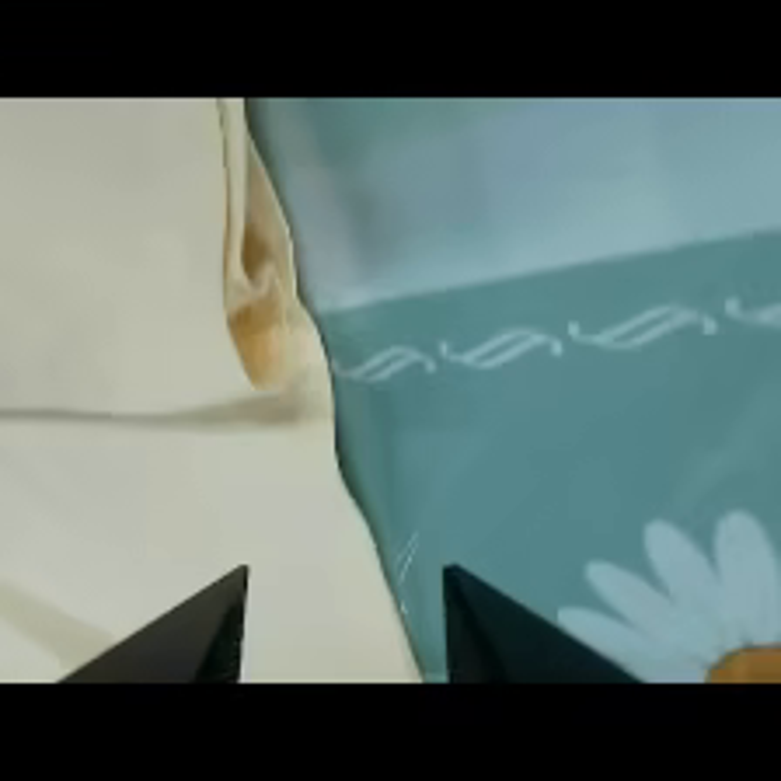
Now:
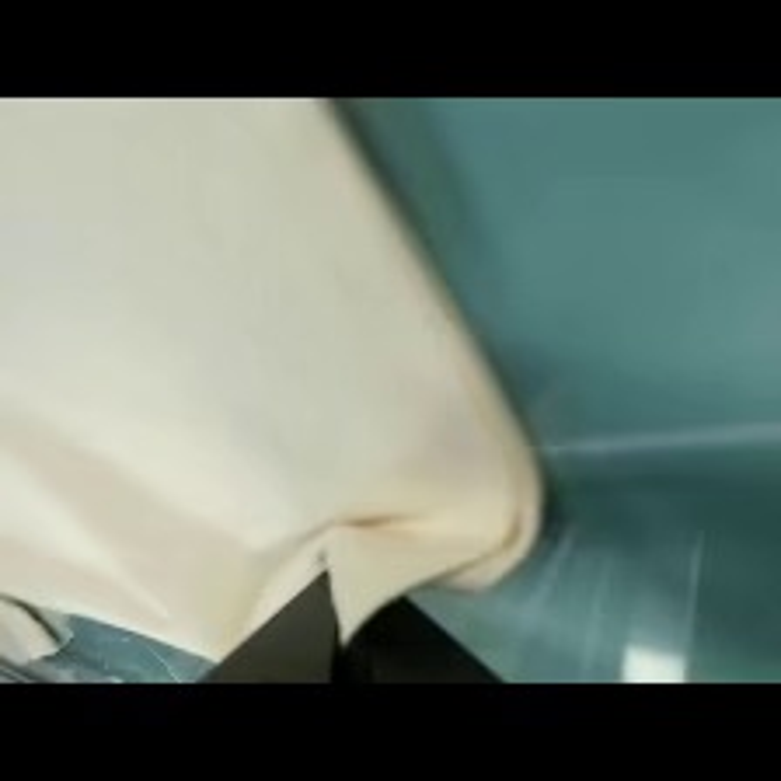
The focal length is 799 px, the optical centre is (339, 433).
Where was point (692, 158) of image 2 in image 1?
[513, 570]
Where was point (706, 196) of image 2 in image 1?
[516, 582]
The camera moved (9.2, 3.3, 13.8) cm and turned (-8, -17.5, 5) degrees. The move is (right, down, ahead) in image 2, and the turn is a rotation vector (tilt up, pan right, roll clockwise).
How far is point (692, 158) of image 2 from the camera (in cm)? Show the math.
Match in image 1: (513, 570)
Lens distortion: small
Corrected for the turn = (513, 570) rotated by (8, 17.5, -5) degrees = (800, 438)
Disparity in y = 438 - 158 = 280 px
Pixels from centre = 438 - 433 = 5 px
Depth = (focal length × move down - pixels from centre × move ahead) / disparity = (799 × 3.3 - 5 × 13.8) / 280 = (2636.7 - 69) / 280 = 2567.7 / 280 = 9.2 cm
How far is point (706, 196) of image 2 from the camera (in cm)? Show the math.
Match in image 1: (516, 582)
Lens distortion: small
Corrected for the turn = (516, 582) rotated by (8, 17.5, -5) degrees = (804, 450)
Disparity in y = 450 - 196 = 254 px
Pixels from centre = 450 - 433 = 17 px
Depth = (focal length × move down - pixels from centre × move ahead) / disparity = (799 × 3.3 - 17 × 13.8) / 254 = (2636.7 - 234.6) / 254 = 2402.1 / 254 = 9.5 cm
